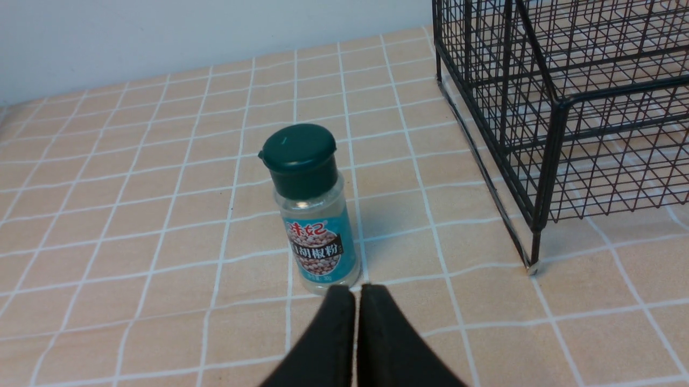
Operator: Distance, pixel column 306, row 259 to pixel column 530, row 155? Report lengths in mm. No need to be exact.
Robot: 181 mm
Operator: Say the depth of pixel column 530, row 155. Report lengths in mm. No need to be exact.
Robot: 345 mm
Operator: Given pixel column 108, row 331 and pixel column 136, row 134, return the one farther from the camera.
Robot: Pixel column 136, row 134
